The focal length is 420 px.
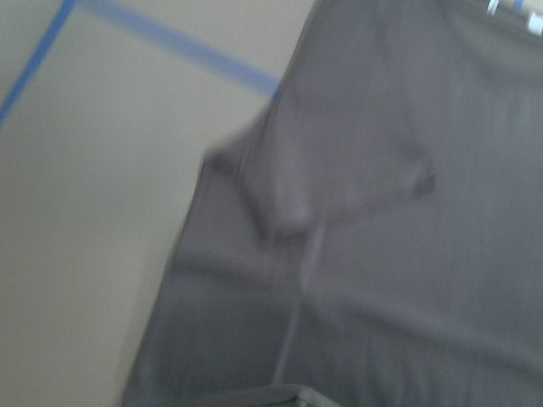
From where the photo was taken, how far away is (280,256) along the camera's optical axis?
1.100 ft

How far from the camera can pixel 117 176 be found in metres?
0.333

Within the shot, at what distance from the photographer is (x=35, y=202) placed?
31.5 centimetres

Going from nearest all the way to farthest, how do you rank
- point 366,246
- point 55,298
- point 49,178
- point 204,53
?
point 55,298 → point 49,178 → point 366,246 → point 204,53

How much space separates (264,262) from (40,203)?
0.175m

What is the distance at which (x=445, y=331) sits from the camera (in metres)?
0.351

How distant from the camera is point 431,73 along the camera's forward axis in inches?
16.55

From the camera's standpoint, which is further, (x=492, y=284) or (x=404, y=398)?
(x=492, y=284)

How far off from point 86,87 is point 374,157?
254 mm

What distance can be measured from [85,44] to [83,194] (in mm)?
136

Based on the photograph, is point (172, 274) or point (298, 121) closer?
point (172, 274)

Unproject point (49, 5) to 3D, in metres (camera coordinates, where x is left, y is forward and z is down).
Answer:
(0.193, 0.364, -0.172)

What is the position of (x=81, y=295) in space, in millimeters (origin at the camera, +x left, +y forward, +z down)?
(139, 305, 68)

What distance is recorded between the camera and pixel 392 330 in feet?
1.119

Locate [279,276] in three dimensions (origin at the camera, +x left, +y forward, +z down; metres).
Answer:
(-0.006, 0.330, 0.058)

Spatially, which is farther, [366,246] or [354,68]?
[354,68]

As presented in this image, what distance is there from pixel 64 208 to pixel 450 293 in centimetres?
32.5

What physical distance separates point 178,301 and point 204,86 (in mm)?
185

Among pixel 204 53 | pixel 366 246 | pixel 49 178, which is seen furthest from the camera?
pixel 204 53

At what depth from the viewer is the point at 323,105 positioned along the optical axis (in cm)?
38.5

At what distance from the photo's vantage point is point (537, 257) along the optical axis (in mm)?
390

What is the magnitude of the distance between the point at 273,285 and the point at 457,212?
0.187m

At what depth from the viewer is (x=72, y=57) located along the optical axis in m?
0.355
